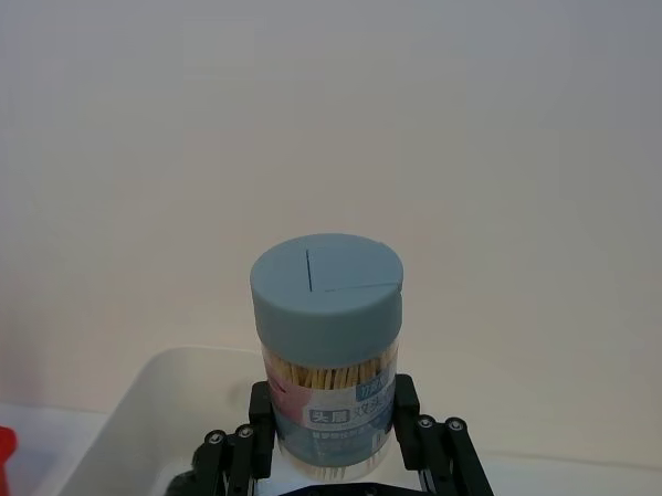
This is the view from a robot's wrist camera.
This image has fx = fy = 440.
(1) Which of the cotton swabs at x=327, y=352 and point x=424, y=307 is the camera farther from? Reply in plain English.
Solution: Point x=424, y=307 is the more distant one.
(2) i need the depth for point x=485, y=145
Reply in plain English.
Solution: 309 millimetres from the camera.
(3) How much distance lies between the cotton swabs at x=327, y=352 and point x=356, y=246, point to point? Reply in plain English.
Solution: Estimated: 38 millimetres.
(4) Tell me the distance between the camera and point x=638, y=178. Reply in plain English.
Solution: 315 millimetres from the camera.
(5) Guess how far point x=356, y=246 is from the lens. Reply in plain English.
Solution: Looks like 139 millimetres.
